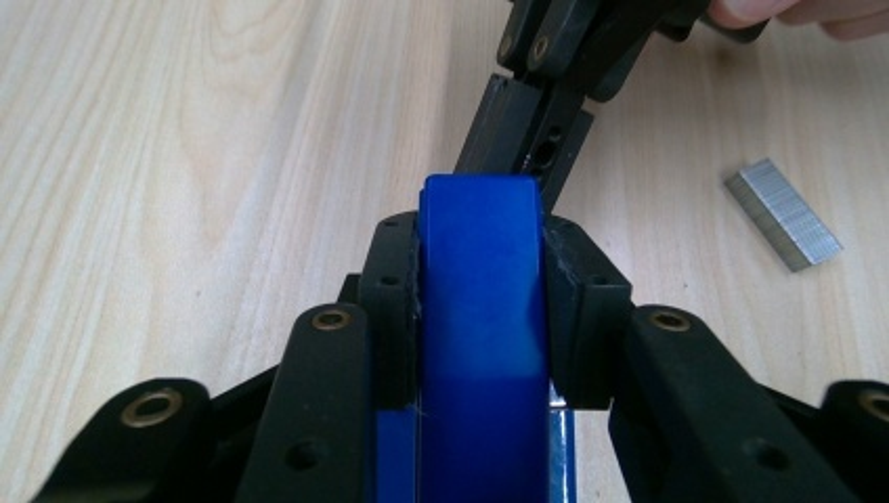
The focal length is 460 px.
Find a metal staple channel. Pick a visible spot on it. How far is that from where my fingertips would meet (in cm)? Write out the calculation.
Where the fingertips would meet: at (485, 259), depth ≈ 11.2 cm
Metal staple channel: at (795, 231), depth ≈ 13.9 cm
Forward = object depth − fingertip depth = 13.9 − 11.2 = 2.7 cm
Right of the fingertips ≈ 9.9 cm
Down from the fingertips ≈ -0.8 cm
Total distance = √(forward² + right² + down²) = √(2.7² + 9.9² + (-0.8)²) = 10.3 cm
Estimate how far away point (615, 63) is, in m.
0.098
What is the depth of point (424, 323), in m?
0.077
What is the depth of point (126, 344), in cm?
13.5
